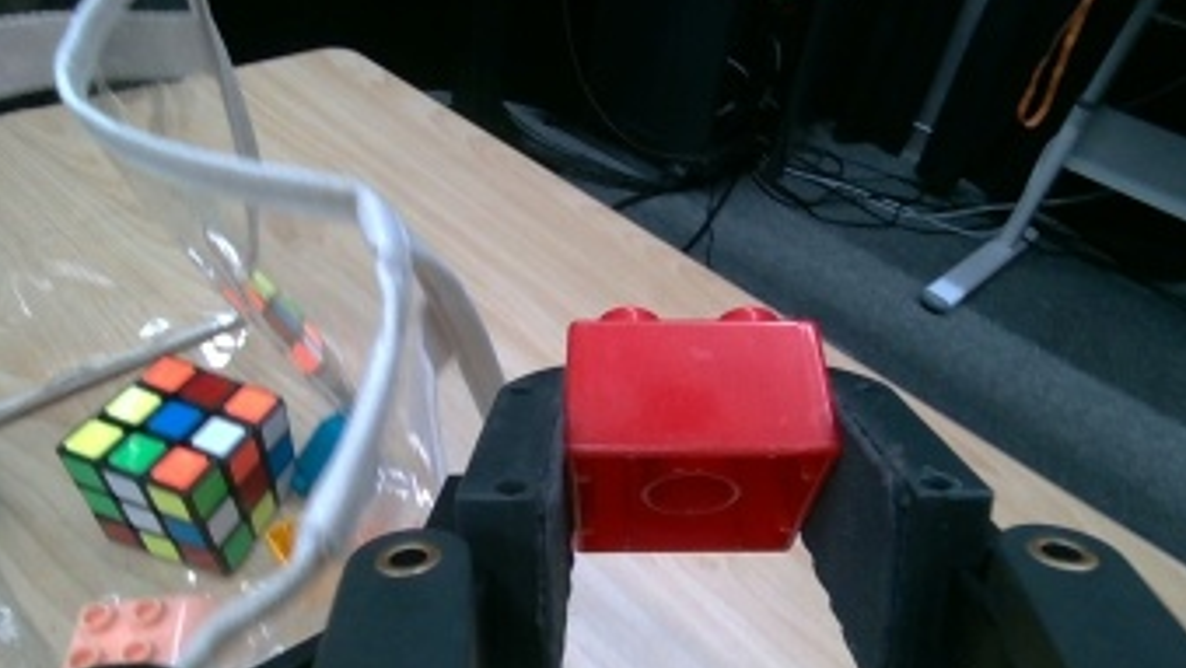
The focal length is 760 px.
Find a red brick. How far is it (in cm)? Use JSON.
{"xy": [694, 431], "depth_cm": 8.6}
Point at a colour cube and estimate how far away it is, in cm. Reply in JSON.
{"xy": [180, 459], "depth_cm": 27.8}
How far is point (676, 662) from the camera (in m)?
0.31
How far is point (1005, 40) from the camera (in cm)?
176.7
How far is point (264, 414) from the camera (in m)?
0.30
